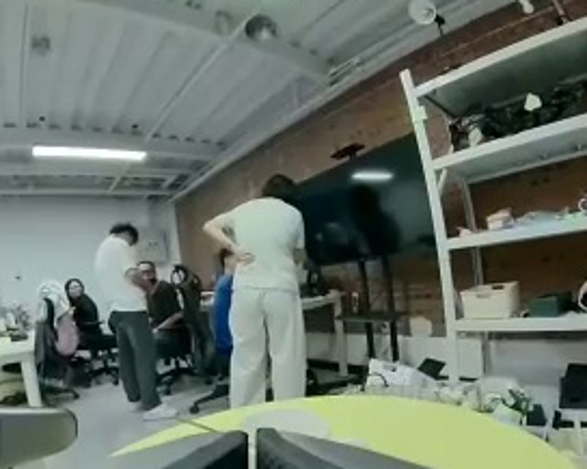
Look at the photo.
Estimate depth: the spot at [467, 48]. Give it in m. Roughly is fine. 2.32 m
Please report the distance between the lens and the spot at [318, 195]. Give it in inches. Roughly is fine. 113 in
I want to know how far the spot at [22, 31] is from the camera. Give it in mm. 1868 mm
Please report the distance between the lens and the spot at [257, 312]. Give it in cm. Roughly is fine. 195 cm
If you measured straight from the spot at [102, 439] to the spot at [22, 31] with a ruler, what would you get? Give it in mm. 3294 mm
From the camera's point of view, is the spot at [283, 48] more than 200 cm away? Yes
